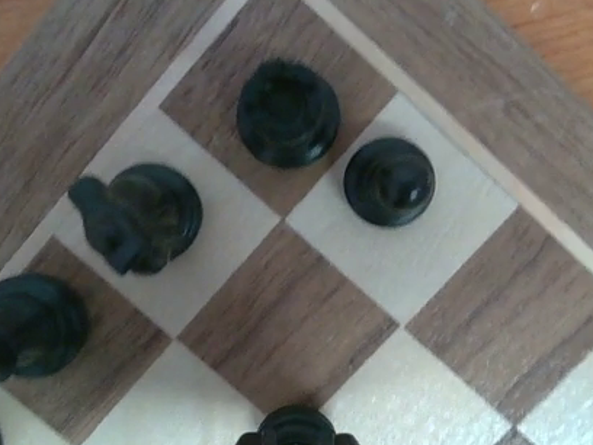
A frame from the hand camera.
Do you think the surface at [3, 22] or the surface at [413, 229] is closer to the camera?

The surface at [413, 229], I think.

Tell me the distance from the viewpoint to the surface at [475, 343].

The depth is 11 cm.

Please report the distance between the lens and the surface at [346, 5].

Roughly 10 cm from the viewpoint.

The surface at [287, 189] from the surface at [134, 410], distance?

About 5 cm, straight-line.

